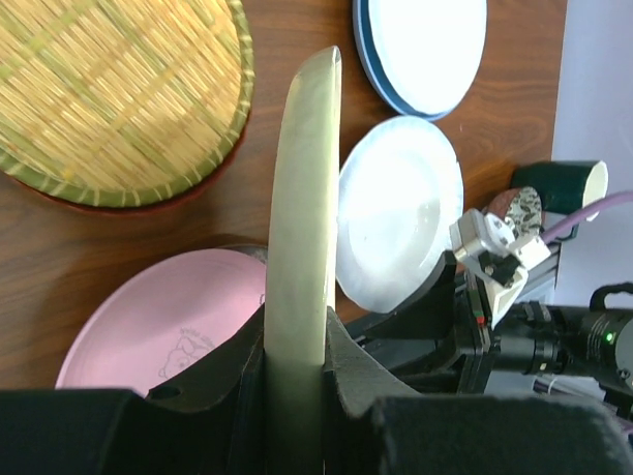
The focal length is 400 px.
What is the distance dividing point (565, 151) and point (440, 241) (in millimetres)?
439

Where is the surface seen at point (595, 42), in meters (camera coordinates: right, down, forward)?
(0.472, -0.330, 0.675)

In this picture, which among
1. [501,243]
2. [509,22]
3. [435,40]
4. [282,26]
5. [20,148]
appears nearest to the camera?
[20,148]

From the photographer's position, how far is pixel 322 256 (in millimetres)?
96

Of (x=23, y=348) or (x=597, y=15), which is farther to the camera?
(x=597, y=15)

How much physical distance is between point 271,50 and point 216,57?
8.5 centimetres

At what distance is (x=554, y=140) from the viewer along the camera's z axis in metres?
0.756

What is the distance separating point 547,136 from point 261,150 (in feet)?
1.861

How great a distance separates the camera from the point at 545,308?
314 millimetres

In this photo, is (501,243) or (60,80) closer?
(60,80)

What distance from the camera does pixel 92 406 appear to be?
1.27 inches

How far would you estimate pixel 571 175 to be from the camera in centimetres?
56.0

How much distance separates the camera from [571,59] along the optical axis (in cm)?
70.6

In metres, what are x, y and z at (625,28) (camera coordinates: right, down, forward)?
(0.496, -0.336, 0.641)

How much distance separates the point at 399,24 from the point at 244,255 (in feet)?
0.907

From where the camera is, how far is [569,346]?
11.75 inches

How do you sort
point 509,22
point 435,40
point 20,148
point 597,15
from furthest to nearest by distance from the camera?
point 597,15 > point 509,22 > point 435,40 > point 20,148

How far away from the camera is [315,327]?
94 millimetres

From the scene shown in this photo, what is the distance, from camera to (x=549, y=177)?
0.584 metres

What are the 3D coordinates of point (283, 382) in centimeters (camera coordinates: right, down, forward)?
(-0.8, 3.3, 9.3)

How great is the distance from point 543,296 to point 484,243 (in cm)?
63.2

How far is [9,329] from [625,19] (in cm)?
89.2

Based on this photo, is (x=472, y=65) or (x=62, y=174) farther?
(x=472, y=65)
